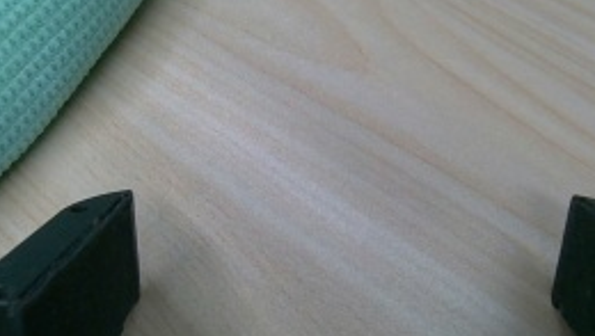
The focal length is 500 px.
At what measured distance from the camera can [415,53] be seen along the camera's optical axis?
0.436ft

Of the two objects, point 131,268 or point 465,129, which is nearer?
point 131,268

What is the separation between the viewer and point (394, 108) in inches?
4.89

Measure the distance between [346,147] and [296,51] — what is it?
0.03m

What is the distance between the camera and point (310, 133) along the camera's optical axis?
0.395 ft

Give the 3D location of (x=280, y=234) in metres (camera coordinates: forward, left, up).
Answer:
(0.107, 0.004, -0.014)

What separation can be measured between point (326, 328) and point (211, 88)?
6.6cm

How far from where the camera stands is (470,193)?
0.369ft

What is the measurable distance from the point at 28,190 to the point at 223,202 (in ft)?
0.15

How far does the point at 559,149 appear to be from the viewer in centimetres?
11.8

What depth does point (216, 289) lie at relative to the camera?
0.10m

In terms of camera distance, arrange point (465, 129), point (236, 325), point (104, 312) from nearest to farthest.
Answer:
point (104, 312) < point (236, 325) < point (465, 129)

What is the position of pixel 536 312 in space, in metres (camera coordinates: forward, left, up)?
(0.099, -0.048, -0.029)

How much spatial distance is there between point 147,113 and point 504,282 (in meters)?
0.09

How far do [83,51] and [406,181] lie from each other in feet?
0.27

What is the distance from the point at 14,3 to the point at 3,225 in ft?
0.16

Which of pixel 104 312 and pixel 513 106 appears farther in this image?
pixel 513 106

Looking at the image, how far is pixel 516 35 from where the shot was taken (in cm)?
13.6

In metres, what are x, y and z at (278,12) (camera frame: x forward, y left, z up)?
(0.140, 0.005, 0.044)

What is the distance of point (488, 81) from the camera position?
0.13 meters

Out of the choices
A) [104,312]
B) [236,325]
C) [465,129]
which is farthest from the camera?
[465,129]

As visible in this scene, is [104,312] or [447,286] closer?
[104,312]

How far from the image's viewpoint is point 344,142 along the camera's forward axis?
0.12 m
